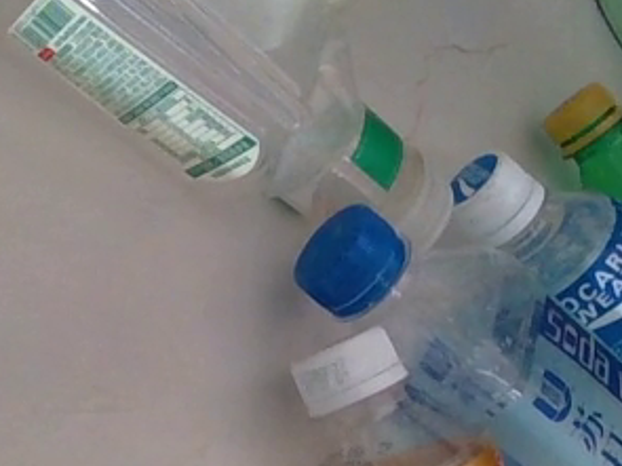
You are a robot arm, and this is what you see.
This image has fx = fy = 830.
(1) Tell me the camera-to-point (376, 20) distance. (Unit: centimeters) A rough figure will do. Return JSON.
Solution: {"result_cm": 37}
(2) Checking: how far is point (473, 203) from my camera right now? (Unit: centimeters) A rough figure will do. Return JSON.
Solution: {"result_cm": 30}
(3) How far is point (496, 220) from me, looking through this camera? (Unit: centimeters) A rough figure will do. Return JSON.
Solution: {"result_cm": 30}
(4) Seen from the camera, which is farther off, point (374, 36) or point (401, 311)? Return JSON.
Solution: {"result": "point (374, 36)"}
